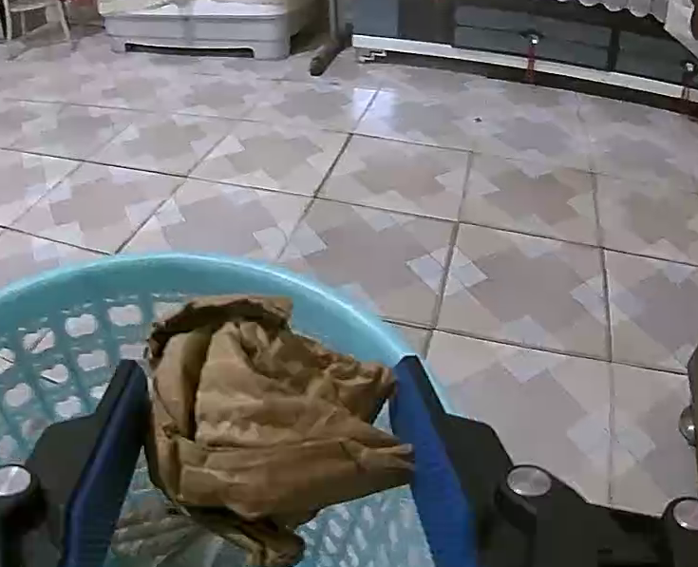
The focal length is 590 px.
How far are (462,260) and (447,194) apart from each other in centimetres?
22.5

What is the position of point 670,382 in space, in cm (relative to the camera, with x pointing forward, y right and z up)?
(83.8, 52.4, -17.0)

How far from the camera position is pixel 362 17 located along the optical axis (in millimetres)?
1744

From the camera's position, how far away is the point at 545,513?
74 millimetres

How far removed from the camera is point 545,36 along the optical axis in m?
1.602

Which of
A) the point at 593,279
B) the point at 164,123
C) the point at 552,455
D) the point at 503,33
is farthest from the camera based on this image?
the point at 503,33

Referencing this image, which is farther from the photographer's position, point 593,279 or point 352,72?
point 352,72

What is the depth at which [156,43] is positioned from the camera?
1855 mm

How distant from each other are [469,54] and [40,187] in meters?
1.304

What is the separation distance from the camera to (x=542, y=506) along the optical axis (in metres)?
0.076

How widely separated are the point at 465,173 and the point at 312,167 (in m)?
0.348

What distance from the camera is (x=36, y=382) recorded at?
264mm

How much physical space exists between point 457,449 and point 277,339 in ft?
0.126

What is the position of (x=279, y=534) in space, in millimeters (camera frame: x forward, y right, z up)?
(103, -12, -47)

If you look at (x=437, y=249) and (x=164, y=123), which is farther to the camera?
(x=164, y=123)

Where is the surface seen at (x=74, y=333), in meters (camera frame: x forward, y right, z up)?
(0.273, -0.138, -0.028)

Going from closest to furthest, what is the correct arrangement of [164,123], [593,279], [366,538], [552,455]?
[366,538]
[552,455]
[593,279]
[164,123]

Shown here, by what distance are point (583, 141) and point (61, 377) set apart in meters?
1.449

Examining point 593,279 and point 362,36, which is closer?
point 593,279

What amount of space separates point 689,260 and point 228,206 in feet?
3.190

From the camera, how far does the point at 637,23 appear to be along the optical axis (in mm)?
1508

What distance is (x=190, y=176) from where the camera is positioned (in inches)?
50.09

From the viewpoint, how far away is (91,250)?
3.470ft
